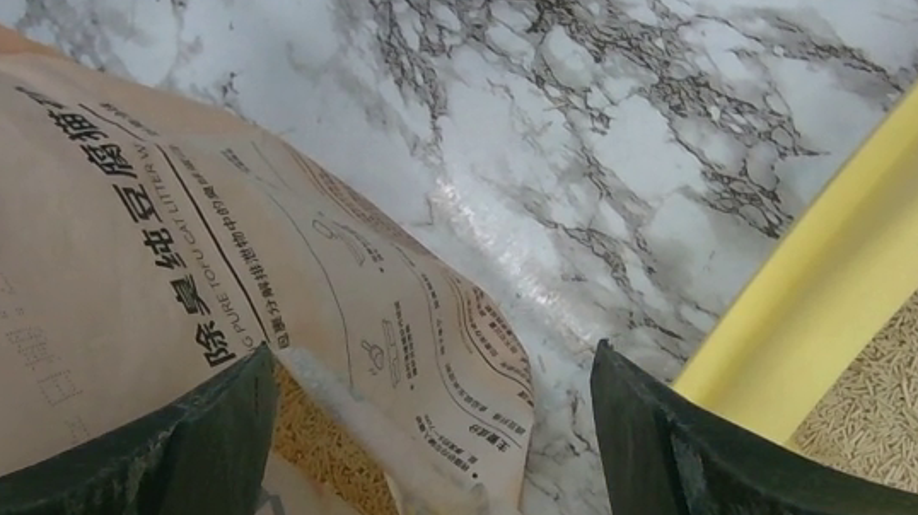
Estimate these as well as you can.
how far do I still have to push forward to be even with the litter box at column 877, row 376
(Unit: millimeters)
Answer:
About 74 mm.
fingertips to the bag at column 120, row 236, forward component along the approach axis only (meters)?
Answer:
About 0.026 m.
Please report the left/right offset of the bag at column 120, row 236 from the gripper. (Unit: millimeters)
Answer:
72 mm left.
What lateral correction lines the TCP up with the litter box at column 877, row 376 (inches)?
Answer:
7.6 in right.
